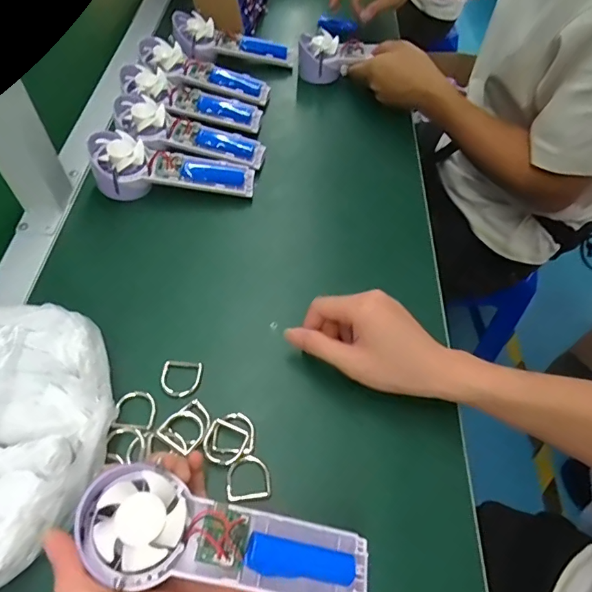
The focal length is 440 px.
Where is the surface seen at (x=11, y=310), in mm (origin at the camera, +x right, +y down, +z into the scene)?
(-231, 12, 360)

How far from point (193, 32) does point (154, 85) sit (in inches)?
5.69

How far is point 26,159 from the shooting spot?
42.1 centimetres

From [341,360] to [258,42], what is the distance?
517 millimetres

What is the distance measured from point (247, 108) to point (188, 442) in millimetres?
429

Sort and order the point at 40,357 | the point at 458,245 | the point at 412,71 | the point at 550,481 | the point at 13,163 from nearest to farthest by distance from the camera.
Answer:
the point at 40,357
the point at 13,163
the point at 550,481
the point at 412,71
the point at 458,245

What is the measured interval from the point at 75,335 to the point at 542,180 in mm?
523

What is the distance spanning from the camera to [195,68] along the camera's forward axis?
23.51 inches

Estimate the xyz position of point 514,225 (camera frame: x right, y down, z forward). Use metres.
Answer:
(0.322, -0.105, 0.655)

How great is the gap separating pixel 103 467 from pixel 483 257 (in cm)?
60.3

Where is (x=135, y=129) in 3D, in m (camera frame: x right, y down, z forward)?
(-0.181, -0.187, 0.498)

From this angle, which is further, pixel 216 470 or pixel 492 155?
pixel 492 155

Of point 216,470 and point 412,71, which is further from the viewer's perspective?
point 412,71

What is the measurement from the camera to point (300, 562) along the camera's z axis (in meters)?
0.27

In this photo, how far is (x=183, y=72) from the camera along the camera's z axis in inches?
23.20

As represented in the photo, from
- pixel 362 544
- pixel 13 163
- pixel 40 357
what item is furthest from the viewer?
pixel 13 163

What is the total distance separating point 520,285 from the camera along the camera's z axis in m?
0.83

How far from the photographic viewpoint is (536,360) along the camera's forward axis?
120.5 centimetres

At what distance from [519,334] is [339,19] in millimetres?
901

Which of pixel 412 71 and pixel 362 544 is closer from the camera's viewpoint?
pixel 362 544

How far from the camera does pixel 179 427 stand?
35.2cm

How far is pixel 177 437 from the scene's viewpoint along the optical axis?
0.34m

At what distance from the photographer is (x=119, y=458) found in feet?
1.10
